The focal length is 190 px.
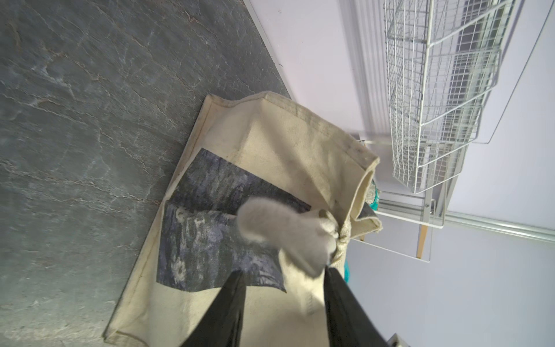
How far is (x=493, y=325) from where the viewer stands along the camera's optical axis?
597 millimetres

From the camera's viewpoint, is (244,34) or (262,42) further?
(262,42)

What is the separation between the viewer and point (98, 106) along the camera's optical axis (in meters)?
0.229

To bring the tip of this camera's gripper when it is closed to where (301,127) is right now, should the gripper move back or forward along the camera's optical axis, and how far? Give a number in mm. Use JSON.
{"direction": "forward", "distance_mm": 90}

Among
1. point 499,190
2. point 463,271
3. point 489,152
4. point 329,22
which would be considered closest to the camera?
point 329,22

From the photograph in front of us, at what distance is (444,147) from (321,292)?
517 mm

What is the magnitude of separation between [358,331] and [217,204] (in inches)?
7.05

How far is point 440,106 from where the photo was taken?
419 mm

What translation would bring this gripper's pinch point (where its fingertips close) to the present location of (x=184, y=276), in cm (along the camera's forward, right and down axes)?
(10.3, -9.7, 4.8)

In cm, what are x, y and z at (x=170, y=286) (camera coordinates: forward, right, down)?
(20.8, -11.9, 11.6)

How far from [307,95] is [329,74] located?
9.2 centimetres

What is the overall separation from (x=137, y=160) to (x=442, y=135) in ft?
2.075

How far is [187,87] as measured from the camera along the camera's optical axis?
31.0 centimetres

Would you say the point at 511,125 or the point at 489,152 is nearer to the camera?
the point at 511,125

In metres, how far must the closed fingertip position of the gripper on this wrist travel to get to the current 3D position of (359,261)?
0.882

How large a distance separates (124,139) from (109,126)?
0.020 metres

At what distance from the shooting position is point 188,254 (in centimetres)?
20.0

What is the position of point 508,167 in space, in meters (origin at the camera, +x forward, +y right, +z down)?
(0.496, 0.580, -0.008)

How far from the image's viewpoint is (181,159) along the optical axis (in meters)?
0.310

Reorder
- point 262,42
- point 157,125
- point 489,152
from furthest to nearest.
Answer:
1. point 489,152
2. point 262,42
3. point 157,125

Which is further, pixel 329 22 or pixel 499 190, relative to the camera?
pixel 499 190

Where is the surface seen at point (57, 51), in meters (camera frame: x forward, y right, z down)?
(0.201, -0.231, -0.115)

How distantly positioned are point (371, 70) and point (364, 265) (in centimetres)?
72.3

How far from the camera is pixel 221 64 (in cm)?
35.6

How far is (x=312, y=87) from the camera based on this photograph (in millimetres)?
532

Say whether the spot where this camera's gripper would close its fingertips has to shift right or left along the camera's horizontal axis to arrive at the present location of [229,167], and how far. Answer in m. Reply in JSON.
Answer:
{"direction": "left", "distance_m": 0.056}

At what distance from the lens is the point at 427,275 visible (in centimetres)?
72.2
